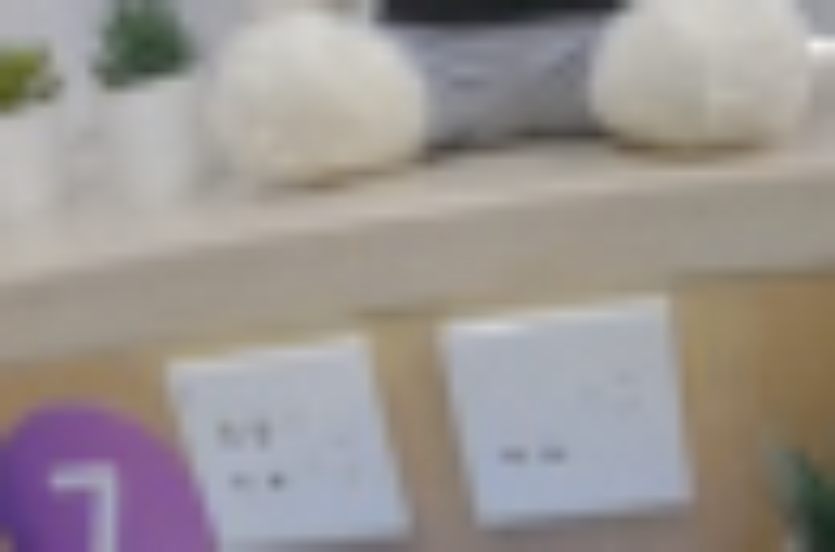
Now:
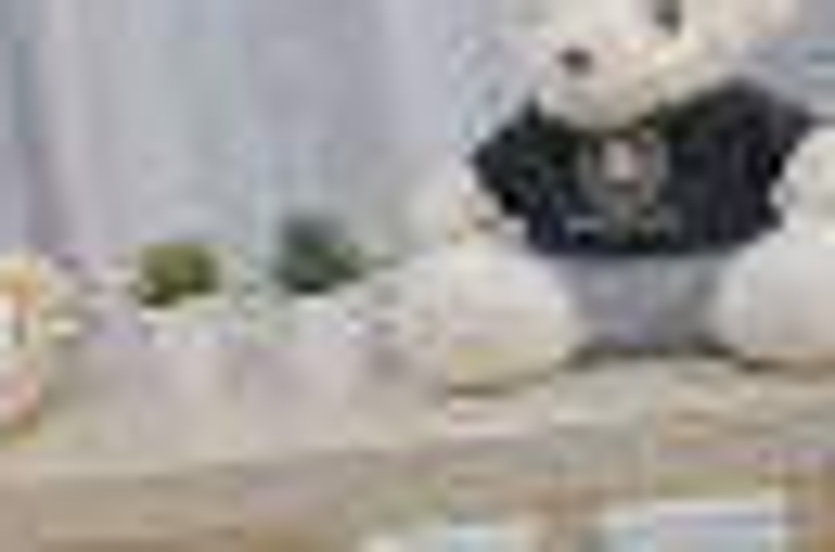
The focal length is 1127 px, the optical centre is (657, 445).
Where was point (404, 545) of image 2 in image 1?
[213, 369]
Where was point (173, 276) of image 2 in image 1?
[3, 85]
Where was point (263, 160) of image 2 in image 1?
out of view
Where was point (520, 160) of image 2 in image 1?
out of view
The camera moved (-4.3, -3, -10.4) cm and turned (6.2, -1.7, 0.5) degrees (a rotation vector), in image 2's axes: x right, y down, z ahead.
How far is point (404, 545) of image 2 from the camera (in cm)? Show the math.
Same point in image 1: (213, 369)
Lens distortion: too large to triangulate
Depth by eye ≈ 53.6 cm
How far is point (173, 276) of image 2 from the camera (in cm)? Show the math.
Same point in image 1: (3, 85)
Lens distortion: too large to triangulate
Depth by eye ≈ 64.0 cm
